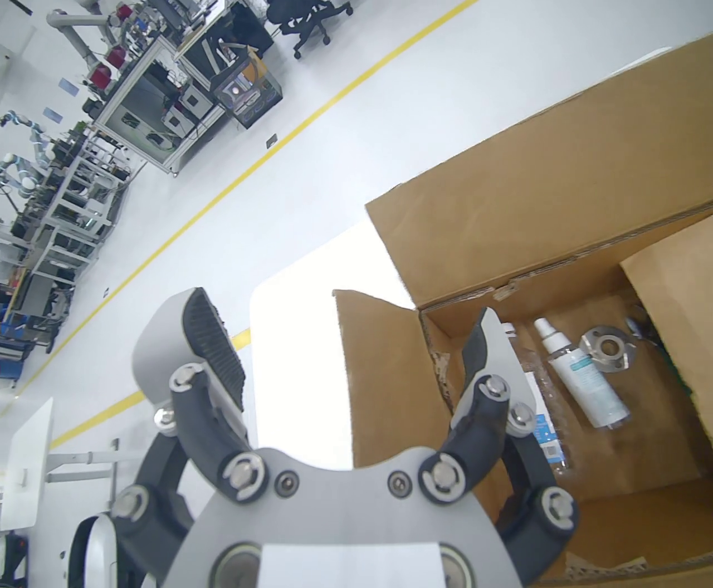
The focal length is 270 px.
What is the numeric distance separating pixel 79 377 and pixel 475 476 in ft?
12.726

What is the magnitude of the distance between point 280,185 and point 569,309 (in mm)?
1869

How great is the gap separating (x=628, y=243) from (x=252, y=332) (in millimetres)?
650

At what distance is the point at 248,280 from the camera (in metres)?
1.685

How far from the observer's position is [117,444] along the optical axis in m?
1.850

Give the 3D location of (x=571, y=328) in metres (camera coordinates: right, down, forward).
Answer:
(0.283, 0.042, 0.323)

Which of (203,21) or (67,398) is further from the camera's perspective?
(67,398)

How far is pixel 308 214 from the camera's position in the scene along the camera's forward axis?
1610 mm

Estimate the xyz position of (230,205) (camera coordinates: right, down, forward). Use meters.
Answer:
(-0.924, -0.719, 2.104)

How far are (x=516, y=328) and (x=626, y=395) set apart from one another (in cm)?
14.0

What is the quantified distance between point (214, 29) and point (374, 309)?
10.595 ft

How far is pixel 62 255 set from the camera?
351.8 cm

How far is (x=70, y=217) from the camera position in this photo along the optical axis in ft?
11.182

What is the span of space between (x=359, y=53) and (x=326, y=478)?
2663 mm

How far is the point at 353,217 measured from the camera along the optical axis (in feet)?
4.660

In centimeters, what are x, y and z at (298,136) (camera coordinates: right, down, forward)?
(-35.9, -118.8, 195.2)

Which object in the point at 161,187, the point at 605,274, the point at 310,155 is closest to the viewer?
the point at 605,274

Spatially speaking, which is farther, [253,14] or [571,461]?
[253,14]

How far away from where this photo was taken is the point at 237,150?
7.778 ft

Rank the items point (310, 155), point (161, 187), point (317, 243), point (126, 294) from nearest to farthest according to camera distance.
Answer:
point (317, 243), point (310, 155), point (126, 294), point (161, 187)

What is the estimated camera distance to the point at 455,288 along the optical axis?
0.260 m

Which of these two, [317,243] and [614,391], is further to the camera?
[317,243]

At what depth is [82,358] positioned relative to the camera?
270.3 cm
